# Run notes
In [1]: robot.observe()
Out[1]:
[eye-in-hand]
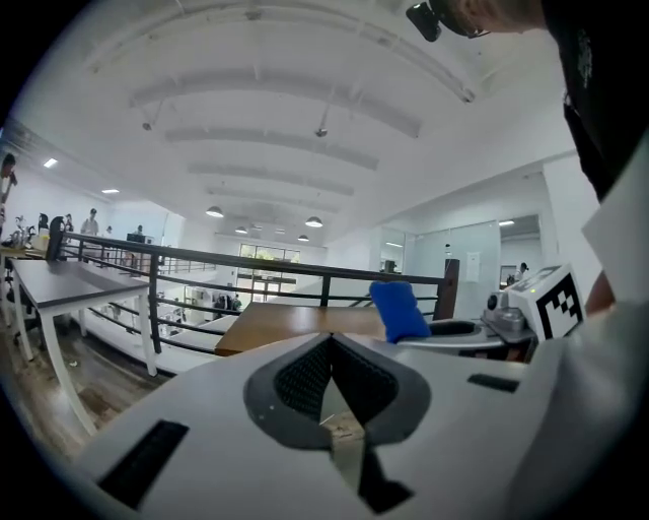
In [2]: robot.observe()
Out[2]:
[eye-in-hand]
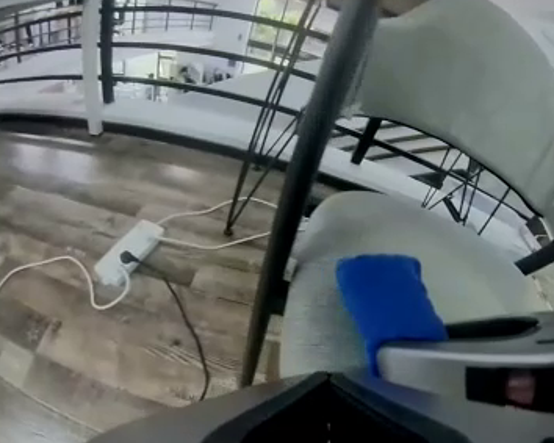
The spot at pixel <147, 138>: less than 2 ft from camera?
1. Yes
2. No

2

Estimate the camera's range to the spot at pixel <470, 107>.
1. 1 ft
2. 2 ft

1

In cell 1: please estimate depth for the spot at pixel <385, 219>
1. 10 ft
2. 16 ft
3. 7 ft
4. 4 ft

1

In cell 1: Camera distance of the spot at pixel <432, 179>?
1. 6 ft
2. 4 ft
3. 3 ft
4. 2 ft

1

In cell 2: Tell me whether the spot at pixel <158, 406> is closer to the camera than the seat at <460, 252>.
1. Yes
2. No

2

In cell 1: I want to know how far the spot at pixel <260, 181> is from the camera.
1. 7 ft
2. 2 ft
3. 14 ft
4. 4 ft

3

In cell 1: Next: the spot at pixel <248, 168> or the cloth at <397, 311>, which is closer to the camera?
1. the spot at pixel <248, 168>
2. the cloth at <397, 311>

2

